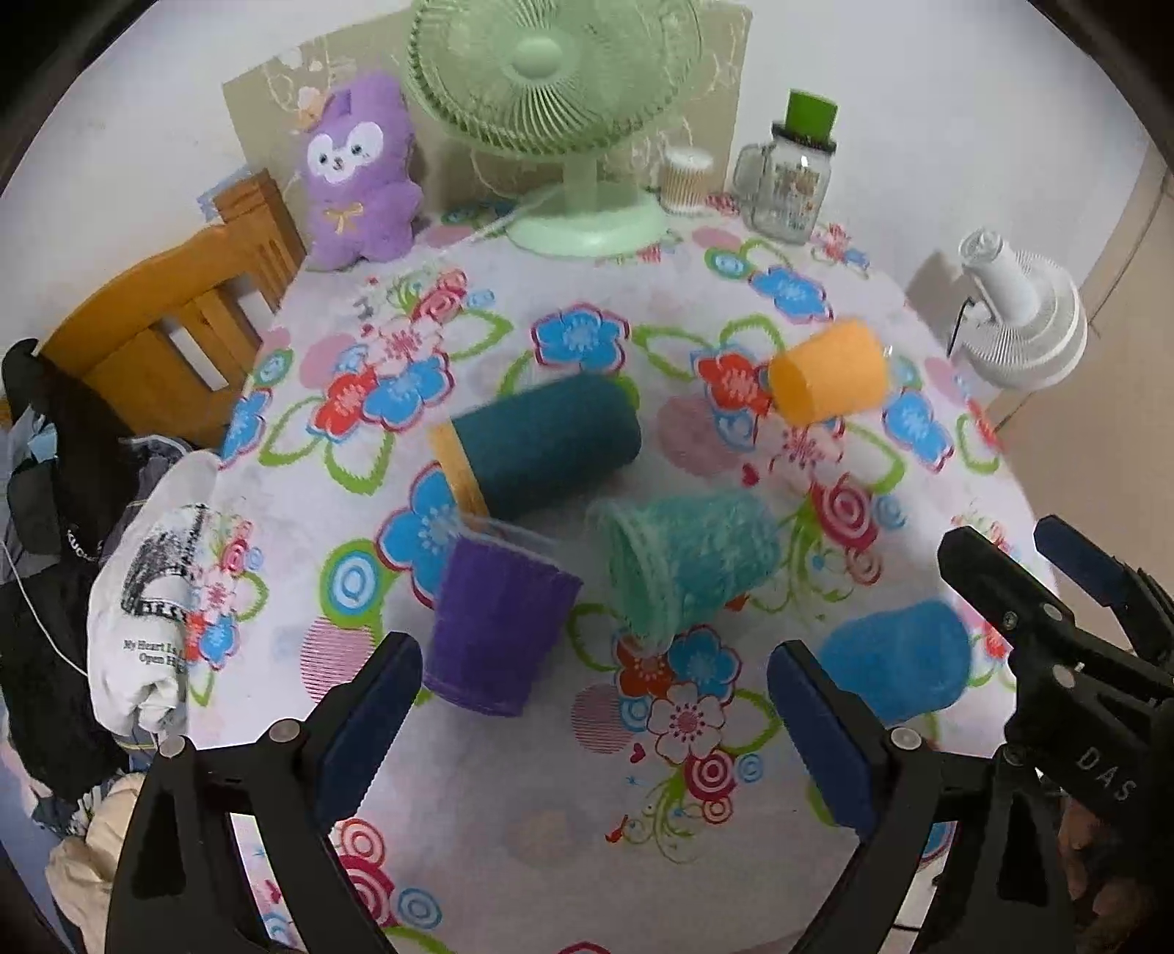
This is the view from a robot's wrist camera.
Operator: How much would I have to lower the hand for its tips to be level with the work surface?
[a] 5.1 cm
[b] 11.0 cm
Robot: [b]
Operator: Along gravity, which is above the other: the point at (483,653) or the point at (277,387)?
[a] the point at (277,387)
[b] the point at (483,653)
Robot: [b]
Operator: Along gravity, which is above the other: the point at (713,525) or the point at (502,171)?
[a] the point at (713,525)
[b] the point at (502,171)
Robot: [a]
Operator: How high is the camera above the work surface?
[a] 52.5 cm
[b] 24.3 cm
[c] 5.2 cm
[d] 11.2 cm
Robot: [b]
